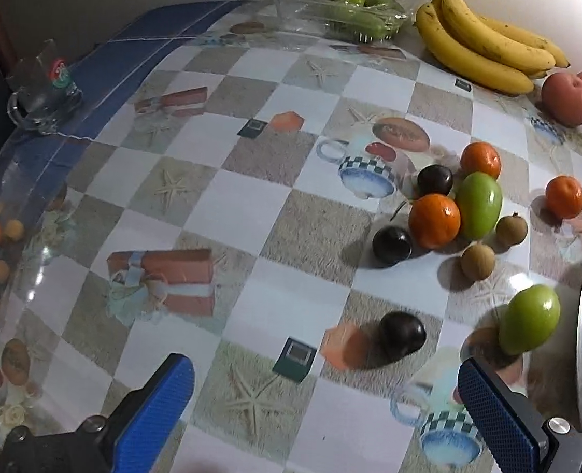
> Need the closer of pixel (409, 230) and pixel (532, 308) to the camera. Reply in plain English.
Pixel (532, 308) is closer.
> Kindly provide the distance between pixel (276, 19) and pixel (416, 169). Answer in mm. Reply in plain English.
Roughly 272 mm in a straight line.
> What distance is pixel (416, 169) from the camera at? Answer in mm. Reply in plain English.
It's roughly 250 mm from the lens.
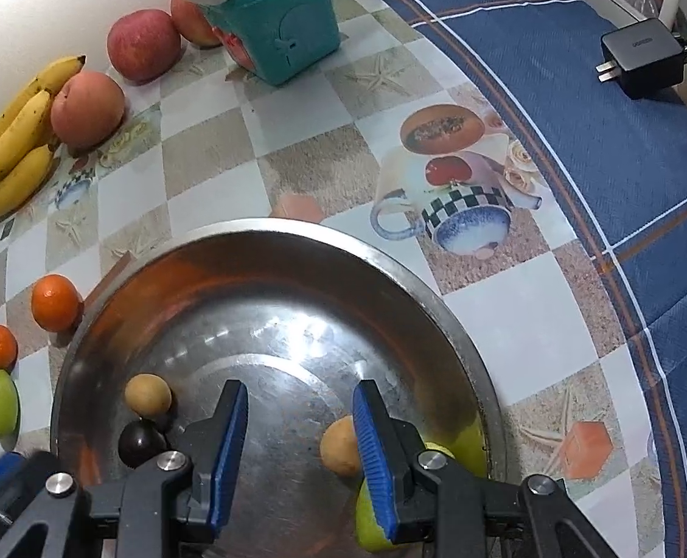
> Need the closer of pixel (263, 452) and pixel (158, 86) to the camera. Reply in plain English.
Pixel (263, 452) is closer.
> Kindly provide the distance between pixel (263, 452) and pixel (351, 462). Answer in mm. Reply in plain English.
Roughly 51 mm in a straight line.
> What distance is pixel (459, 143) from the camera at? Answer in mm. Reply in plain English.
It's roughly 205 mm from the lens.
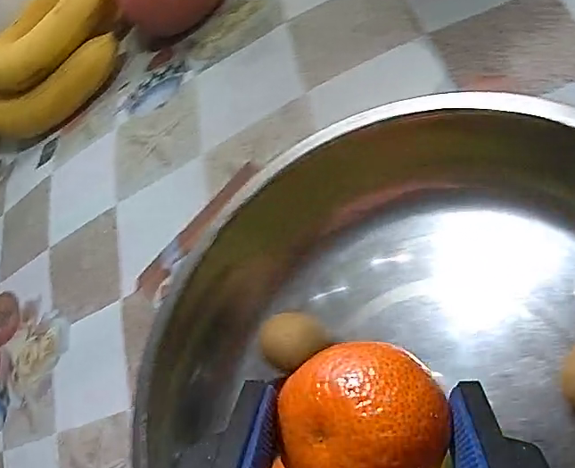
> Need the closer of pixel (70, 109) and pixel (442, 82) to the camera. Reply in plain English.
Pixel (442, 82) is closer.
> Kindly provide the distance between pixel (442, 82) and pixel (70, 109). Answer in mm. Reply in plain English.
Roughly 285 mm in a straight line.
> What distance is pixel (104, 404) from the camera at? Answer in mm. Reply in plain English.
It's roughly 272 mm from the lens.
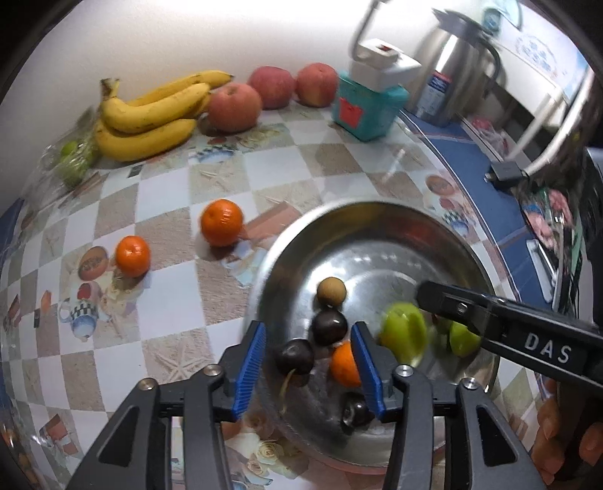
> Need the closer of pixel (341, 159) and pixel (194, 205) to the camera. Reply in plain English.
Pixel (194, 205) is closer.
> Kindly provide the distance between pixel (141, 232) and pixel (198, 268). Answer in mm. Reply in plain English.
Roughly 84 mm in a straight line.
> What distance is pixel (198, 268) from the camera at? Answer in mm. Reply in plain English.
It's roughly 191 mm from the lens.
